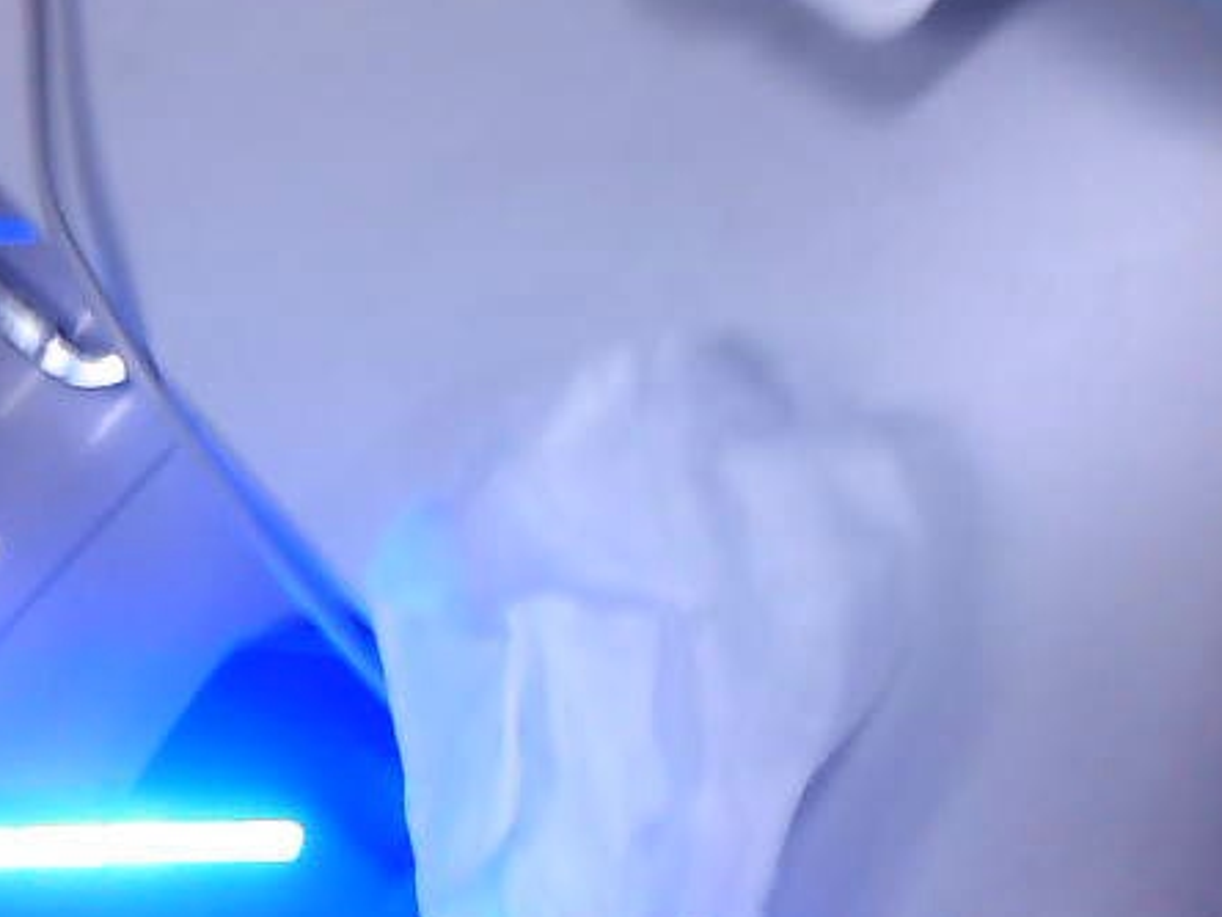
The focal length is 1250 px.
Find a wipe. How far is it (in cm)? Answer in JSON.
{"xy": [637, 634], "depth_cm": 18.9}
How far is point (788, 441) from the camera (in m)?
0.20
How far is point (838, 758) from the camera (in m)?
0.20
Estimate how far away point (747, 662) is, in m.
0.18
